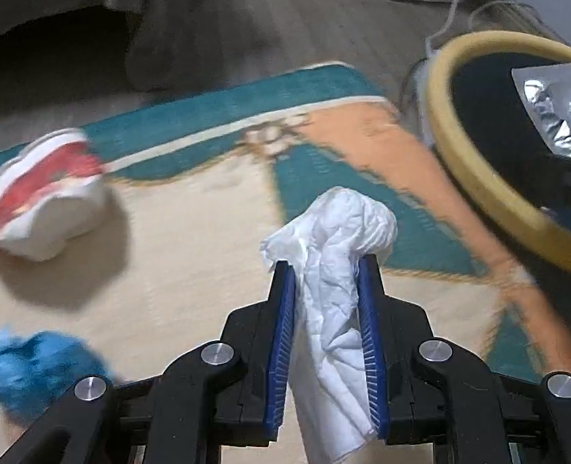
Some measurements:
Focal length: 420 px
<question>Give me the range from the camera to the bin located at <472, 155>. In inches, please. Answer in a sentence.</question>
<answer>The distance between the lens and the bin located at <472, 155> is 8.6 inches.</answer>
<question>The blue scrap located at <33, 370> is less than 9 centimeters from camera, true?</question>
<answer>No</answer>
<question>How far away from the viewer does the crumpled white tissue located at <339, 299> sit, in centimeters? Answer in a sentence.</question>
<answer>The camera sees the crumpled white tissue located at <339, 299> at a depth of 11.3 centimeters.</answer>
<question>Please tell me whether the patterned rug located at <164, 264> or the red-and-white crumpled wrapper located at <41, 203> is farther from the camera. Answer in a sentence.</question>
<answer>Out of the patterned rug located at <164, 264> and the red-and-white crumpled wrapper located at <41, 203>, the one further from the camera is the patterned rug.</answer>
